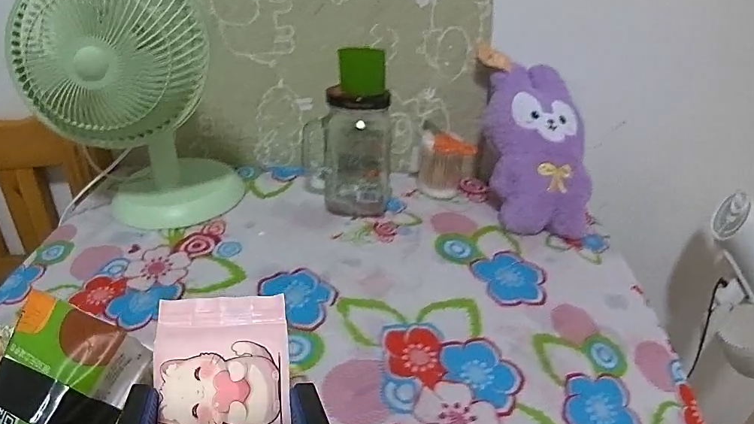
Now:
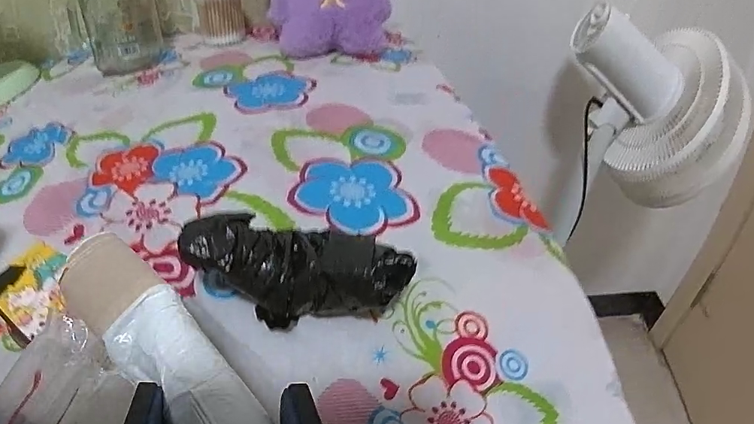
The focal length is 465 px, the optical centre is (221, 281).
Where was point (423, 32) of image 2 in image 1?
[594, 201]
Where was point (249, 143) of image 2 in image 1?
[516, 346]
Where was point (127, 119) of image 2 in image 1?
[387, 286]
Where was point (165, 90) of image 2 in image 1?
[411, 253]
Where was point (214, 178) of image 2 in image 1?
[501, 386]
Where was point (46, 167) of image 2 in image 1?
[323, 334]
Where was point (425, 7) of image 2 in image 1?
[601, 178]
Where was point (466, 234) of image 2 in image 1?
out of view
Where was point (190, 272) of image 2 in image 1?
out of view
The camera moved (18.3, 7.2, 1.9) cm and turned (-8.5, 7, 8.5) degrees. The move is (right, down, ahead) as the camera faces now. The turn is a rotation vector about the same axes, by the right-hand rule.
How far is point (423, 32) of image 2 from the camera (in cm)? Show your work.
Same point in image 1: (594, 201)
Lens distortion: too large to triangulate
Depth: about 53.9 cm
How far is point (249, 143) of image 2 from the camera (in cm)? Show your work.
Same point in image 1: (516, 346)
Lens distortion: too large to triangulate
Depth: about 33.4 cm
